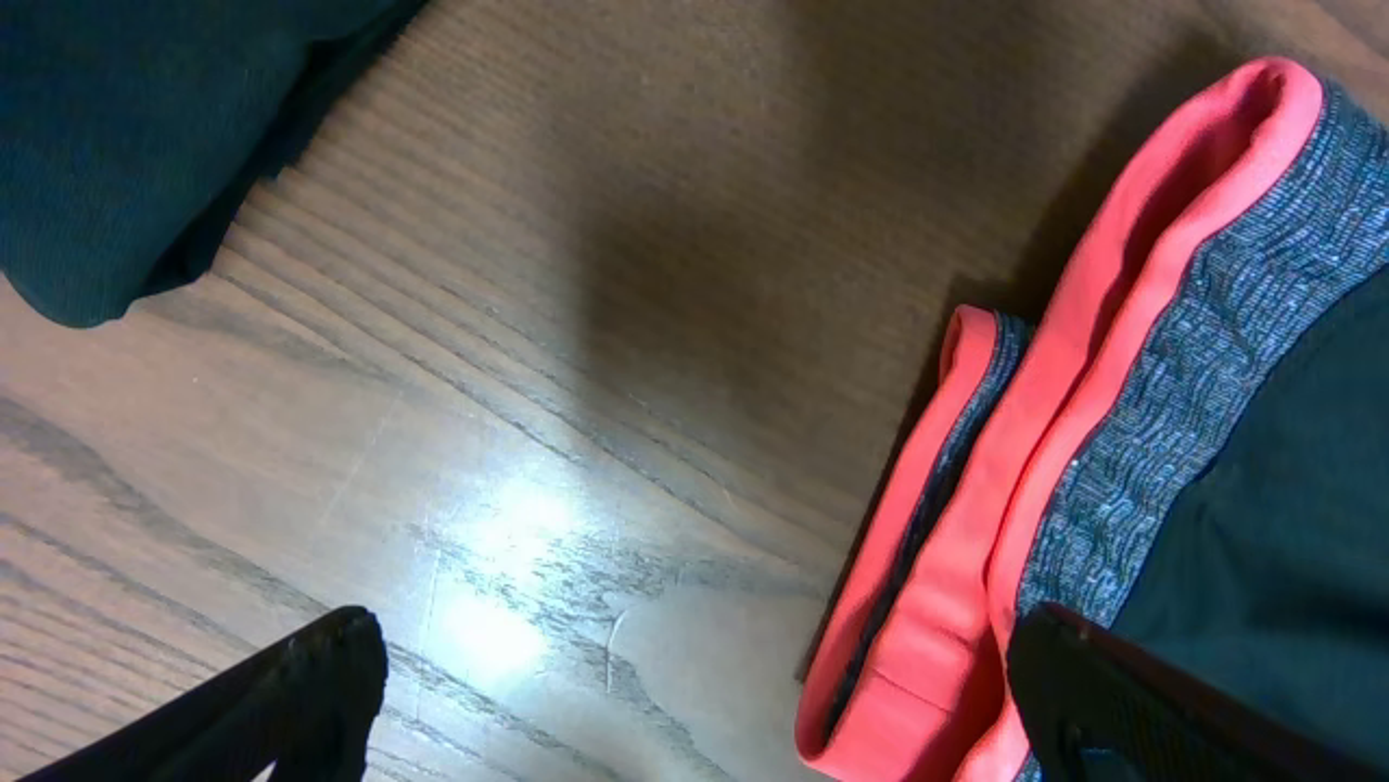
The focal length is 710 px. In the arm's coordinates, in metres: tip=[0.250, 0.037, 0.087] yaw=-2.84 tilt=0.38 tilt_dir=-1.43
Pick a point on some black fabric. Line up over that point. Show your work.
Black fabric: at (166, 94)
Where the gripper would land: (674, 483)
Error right in the image ≈ -0.106 m
Error up in the image ≈ 0.090 m
Image right, in the arm's axes = (cos(yaw), sin(yaw)) = (cos(-2.84), sin(-2.84)) = (-0.955, -0.297)
Image up, in the arm's axes = (-sin(yaw), cos(yaw)) = (0.297, -0.955)
Move = error right × image right + error up × image up = -0.106 × (-0.955, -0.297) + 0.090 × (0.297, -0.955) = (0.128, -0.054) m
Goal = tip + move = (0.250, 0.037) + (0.128, -0.054) = (0.378, -0.017) m
Distance to move = √(0.128² + (-0.054)²) = 0.139 m
Already lined up (within 0.02 m)? 0.139 ≥ 0.02, so no
